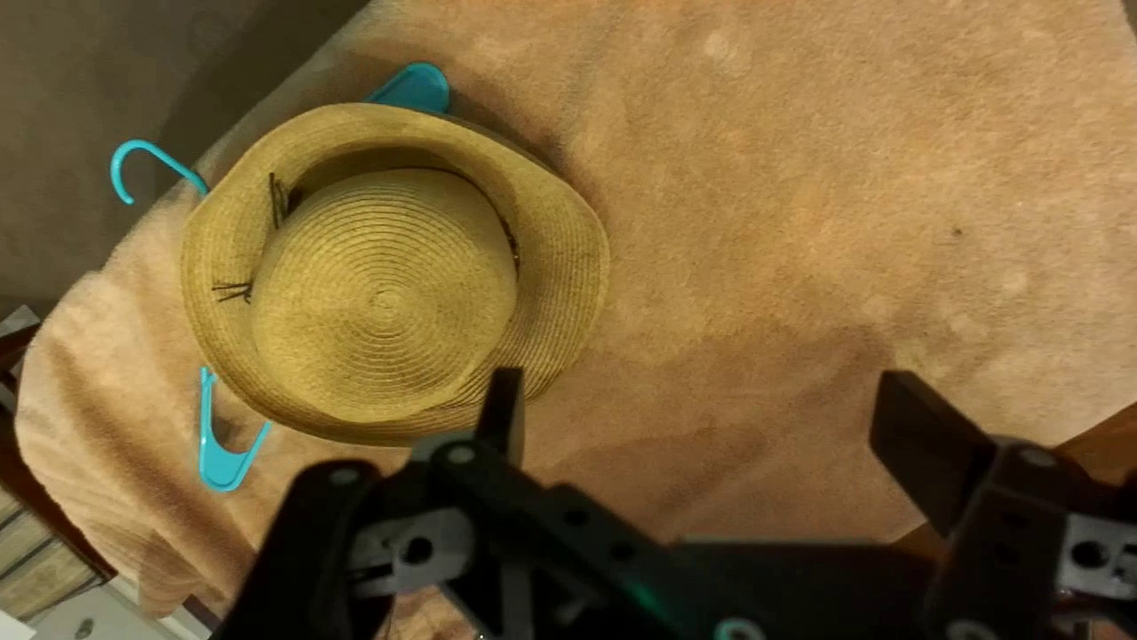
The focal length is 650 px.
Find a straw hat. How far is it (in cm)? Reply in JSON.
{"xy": [396, 250], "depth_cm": 41.3}
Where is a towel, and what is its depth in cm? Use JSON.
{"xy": [850, 163], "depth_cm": 47.6}
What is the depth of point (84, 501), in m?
0.697
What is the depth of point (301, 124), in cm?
44.4
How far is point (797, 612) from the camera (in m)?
0.083
